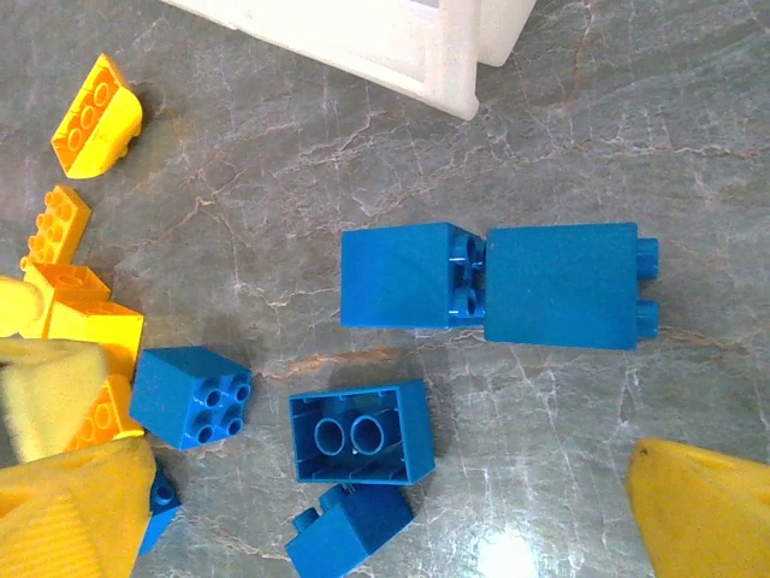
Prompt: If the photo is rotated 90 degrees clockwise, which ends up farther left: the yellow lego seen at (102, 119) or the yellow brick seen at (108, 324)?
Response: the yellow brick

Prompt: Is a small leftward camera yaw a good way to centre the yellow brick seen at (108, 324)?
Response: yes

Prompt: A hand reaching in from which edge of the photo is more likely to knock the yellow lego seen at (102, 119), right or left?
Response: left

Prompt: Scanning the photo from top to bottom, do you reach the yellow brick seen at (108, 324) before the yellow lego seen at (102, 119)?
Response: no

